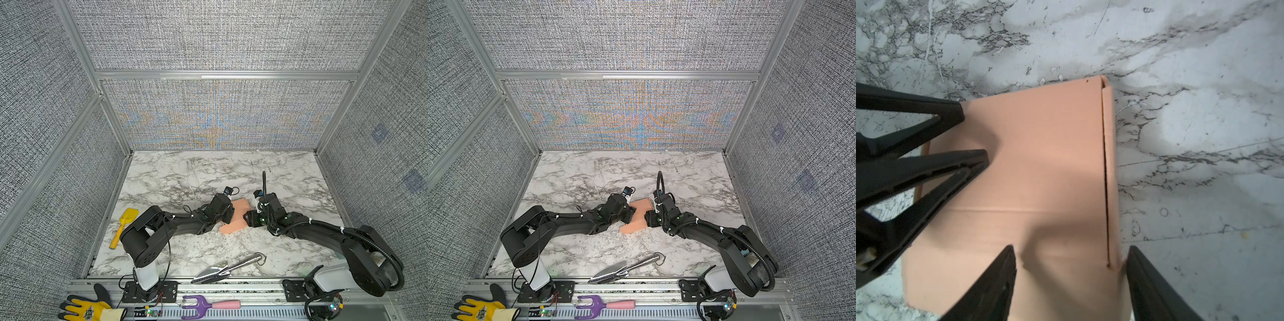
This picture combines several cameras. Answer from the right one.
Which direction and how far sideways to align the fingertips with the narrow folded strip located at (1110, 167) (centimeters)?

right by 2.0 cm

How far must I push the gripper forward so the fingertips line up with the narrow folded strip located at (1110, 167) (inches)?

0.9 in

